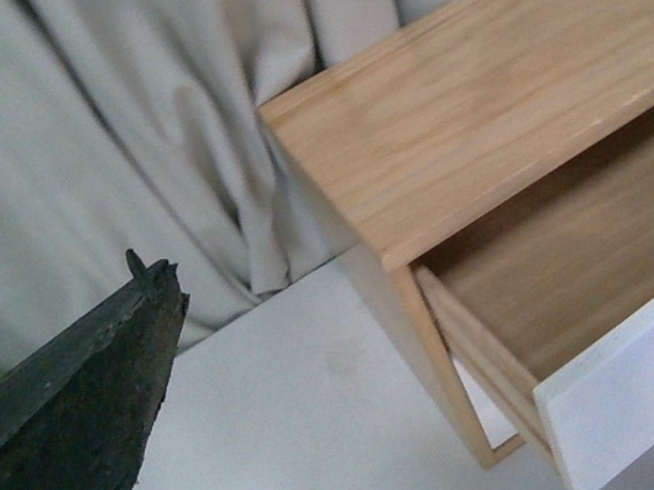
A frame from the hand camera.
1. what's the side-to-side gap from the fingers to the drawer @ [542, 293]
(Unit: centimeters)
10.0 cm right.
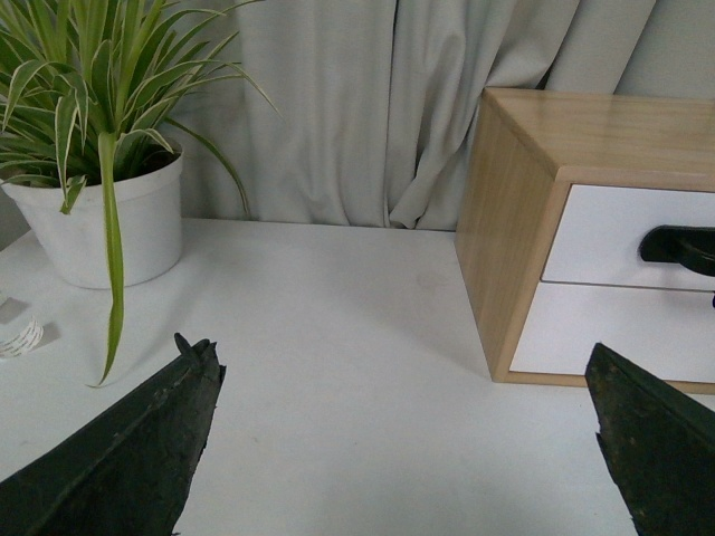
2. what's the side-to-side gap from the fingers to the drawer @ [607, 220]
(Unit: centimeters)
17.0 cm right.
